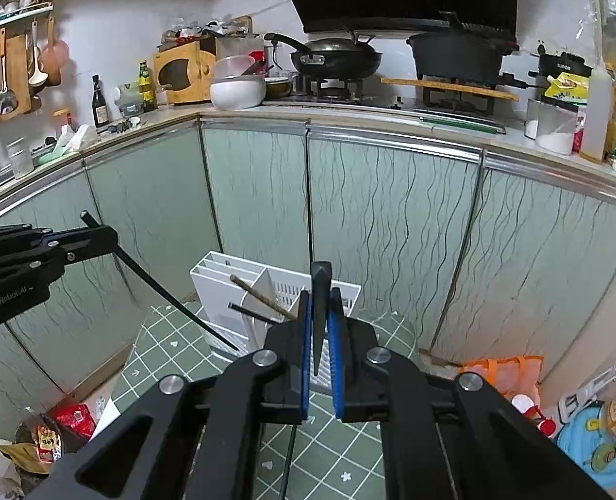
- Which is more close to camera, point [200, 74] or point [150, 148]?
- point [150, 148]
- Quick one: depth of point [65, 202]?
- 62 cm
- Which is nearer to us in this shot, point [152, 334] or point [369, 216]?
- point [152, 334]
